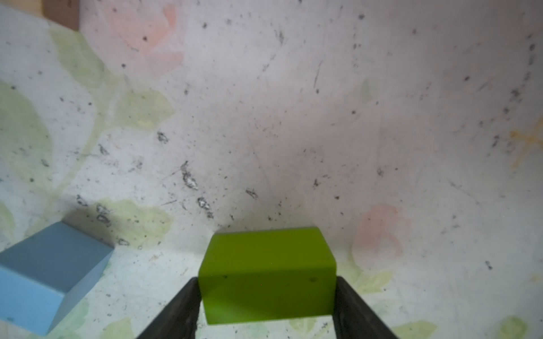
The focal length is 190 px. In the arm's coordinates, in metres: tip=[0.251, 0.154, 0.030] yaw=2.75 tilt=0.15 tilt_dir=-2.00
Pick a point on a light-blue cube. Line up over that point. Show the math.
Light-blue cube: pixel (51, 267)
Where the gripper would land: (263, 289)
Error right in the image ≈ -0.095 m
Error up in the image ≈ 0.016 m
Image right, in the arm's axes = (cos(yaw), sin(yaw)) = (cos(2.75), sin(2.75)) = (-0.924, 0.382)
Image up, in the arm's axes = (-sin(yaw), cos(yaw)) = (-0.382, -0.924)
Move = error right * image right + error up * image up = -0.095 * (-0.924, 0.382) + 0.016 * (-0.382, -0.924) = (0.082, -0.051) m
Target = tip + move = (0.251, 0.154) + (0.082, -0.051) = (0.333, 0.103) m
Length of the move = sqrt(0.082^2 + (-0.051)^2) = 0.097 m
Lined up before moving (within 0.02 m)? 0.097 >= 0.02, so no
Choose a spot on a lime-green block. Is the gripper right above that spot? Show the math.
Lime-green block: pixel (266, 274)
Where the gripper would land: (263, 289)
Error right in the image ≈ 0.002 m
Error up in the image ≈ 0.015 m
Image right, in the arm's axes = (cos(yaw), sin(yaw)) = (cos(2.75), sin(2.75)) = (-0.924, 0.382)
Image up, in the arm's axes = (-sin(yaw), cos(yaw)) = (-0.382, -0.924)
Move = error right * image right + error up * image up = 0.002 * (-0.924, 0.382) + 0.015 * (-0.382, -0.924) = (-0.008, -0.013) m
Target = tip + move = (0.251, 0.154) + (-0.008, -0.013) = (0.243, 0.141) m
Length of the move = sqrt((-0.008)^2 + (-0.013)^2) = 0.015 m
Lined up (within 0.02 m)? 0.015 < 0.02, so yes
